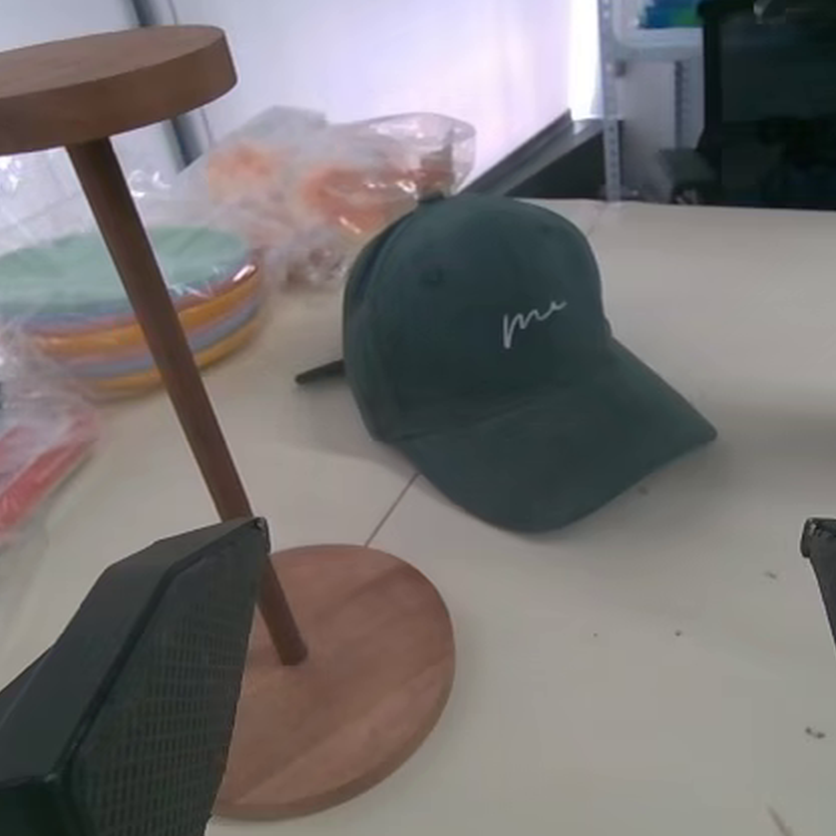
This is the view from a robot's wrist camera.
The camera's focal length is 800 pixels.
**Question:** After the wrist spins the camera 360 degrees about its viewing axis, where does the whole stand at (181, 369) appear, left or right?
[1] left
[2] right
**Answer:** 1

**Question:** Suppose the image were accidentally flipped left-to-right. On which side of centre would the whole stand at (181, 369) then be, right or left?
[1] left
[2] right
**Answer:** 2

